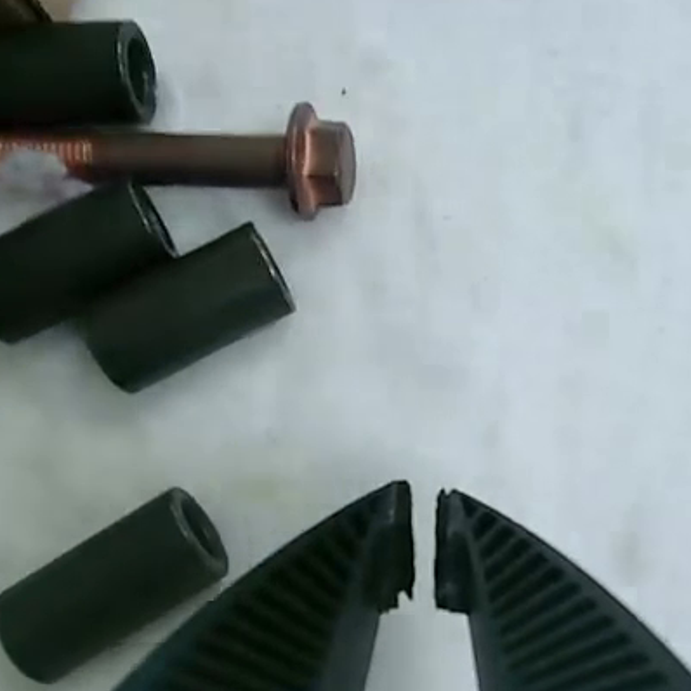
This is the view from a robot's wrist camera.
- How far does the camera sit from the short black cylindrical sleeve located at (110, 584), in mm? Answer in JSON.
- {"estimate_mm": 131}
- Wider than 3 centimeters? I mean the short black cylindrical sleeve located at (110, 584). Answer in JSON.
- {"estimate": false}
